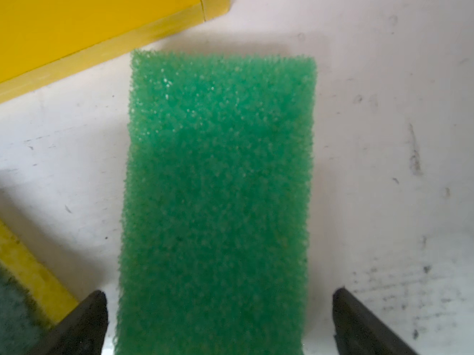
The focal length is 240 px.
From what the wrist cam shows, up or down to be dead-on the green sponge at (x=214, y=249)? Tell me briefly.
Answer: The gripper should go up.
